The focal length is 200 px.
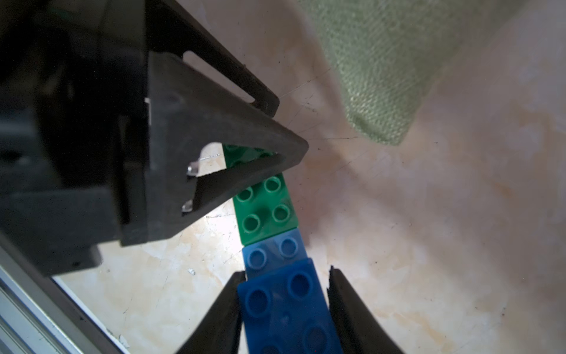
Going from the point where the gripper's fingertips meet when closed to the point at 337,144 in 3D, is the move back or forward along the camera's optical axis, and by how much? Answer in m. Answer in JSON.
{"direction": "forward", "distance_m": 0.081}

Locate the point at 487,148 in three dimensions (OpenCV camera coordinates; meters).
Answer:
(0.173, -0.020, 0.168)

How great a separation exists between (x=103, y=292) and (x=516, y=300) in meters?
0.388

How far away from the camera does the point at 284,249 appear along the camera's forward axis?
98 millimetres

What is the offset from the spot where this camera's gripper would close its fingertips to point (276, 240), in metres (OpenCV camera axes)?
(-0.005, -0.020, 0.004)

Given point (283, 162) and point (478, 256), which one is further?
point (478, 256)

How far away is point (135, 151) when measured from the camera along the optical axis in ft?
0.189

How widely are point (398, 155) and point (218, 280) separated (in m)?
0.197

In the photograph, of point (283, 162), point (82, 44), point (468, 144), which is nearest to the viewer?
point (82, 44)

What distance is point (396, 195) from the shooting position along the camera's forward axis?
0.576 ft

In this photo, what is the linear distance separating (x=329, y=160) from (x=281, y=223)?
0.301ft

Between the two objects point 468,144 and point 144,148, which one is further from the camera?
point 468,144

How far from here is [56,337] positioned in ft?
0.661

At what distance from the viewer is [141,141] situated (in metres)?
0.060

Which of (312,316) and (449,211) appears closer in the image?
(312,316)

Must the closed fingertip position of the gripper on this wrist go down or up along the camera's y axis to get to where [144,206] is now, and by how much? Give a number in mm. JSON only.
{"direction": "up", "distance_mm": 40}

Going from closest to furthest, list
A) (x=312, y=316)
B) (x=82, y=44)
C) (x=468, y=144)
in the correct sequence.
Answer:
1. (x=82, y=44)
2. (x=312, y=316)
3. (x=468, y=144)

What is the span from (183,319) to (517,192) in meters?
0.322

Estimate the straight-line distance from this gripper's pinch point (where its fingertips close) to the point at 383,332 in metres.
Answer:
0.045

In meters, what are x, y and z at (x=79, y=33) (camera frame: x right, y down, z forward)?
(-0.051, -0.033, 0.049)

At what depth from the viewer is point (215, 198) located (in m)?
0.093

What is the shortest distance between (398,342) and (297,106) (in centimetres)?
22.3

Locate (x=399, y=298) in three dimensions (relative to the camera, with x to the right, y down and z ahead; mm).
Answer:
(105, 106, 181)

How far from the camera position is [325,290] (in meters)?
0.186

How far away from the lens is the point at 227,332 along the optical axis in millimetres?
70

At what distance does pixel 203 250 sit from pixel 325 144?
0.485 feet

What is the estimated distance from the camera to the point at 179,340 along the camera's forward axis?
0.197 m
